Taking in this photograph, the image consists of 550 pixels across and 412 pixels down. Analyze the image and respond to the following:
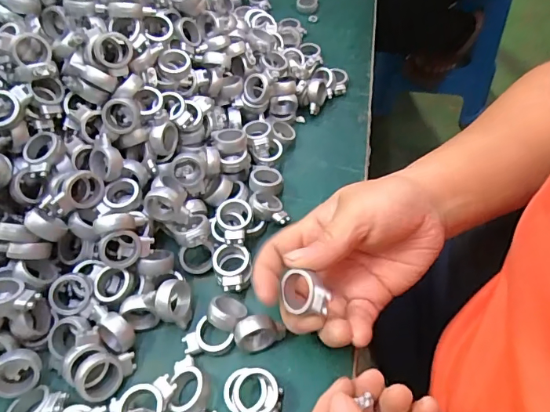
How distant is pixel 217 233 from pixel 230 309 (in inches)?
2.34

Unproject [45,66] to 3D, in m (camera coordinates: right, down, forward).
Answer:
(-0.159, -0.098, 0.299)

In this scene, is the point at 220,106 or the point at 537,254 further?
the point at 220,106

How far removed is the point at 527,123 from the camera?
0.953ft

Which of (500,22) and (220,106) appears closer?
(220,106)

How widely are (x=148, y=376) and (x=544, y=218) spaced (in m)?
0.251

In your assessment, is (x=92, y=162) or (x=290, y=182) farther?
(x=290, y=182)

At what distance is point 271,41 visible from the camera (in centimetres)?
39.3

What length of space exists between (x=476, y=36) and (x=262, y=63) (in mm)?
932

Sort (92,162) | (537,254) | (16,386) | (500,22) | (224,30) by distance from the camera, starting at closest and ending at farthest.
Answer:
(537,254), (16,386), (92,162), (224,30), (500,22)

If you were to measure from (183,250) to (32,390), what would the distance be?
0.389 ft

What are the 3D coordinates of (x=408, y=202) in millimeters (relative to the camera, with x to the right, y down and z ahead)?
(81, -3, 263)

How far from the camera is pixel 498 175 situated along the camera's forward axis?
0.291 meters

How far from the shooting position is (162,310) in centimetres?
28.9

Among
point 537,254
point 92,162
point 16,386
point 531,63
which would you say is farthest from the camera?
point 531,63

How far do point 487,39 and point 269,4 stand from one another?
2.769ft

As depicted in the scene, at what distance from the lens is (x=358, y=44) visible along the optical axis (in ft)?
1.552

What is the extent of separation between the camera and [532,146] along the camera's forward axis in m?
0.288

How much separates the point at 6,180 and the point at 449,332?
33.2 cm

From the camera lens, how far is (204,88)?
1.222 ft

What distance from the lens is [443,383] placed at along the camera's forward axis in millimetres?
311

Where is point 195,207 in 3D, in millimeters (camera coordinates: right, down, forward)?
(-60, 0, 334)

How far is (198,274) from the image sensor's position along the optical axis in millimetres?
324
